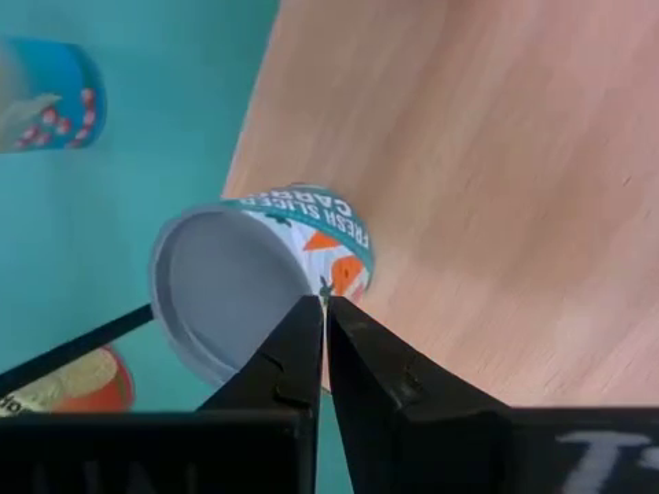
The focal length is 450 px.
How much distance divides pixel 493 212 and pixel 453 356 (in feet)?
0.189

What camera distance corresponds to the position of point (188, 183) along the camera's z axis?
261 mm

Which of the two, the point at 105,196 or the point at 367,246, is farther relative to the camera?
the point at 105,196

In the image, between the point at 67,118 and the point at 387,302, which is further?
the point at 67,118

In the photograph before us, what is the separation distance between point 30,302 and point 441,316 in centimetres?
34.1

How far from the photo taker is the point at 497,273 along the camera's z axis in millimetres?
161

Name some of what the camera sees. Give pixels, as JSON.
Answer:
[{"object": "carrot-labelled can", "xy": [251, 276]}]

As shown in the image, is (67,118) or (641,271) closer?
(641,271)

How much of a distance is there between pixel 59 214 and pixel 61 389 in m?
0.123

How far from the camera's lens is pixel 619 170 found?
5.50 inches

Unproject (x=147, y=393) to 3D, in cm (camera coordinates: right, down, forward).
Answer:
(-13.6, 10.9, 32.4)

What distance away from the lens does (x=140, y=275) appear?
0.964 feet

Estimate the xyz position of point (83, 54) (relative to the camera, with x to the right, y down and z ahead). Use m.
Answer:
(-0.152, -0.120, 0.262)

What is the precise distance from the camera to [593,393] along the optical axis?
0.524ft

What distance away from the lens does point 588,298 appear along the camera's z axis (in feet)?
0.500

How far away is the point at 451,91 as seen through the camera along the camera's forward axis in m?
0.151

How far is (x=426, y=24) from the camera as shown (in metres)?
0.149

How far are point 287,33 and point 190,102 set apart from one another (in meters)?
0.099
